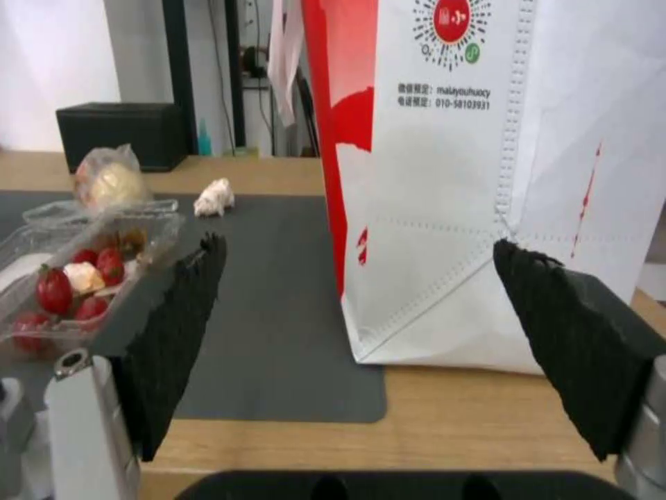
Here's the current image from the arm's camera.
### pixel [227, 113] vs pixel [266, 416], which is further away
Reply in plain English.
It's pixel [227, 113].

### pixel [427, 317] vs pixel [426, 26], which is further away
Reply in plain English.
It's pixel [427, 317].

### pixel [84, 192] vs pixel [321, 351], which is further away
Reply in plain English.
It's pixel [84, 192].

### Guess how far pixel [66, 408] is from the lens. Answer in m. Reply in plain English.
Estimated at 0.062 m.

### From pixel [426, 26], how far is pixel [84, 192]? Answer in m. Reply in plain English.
That's roughly 0.518 m.

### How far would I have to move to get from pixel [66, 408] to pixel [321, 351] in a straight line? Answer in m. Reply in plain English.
That's roughly 0.242 m.

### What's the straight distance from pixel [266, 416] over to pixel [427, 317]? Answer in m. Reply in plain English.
0.131 m

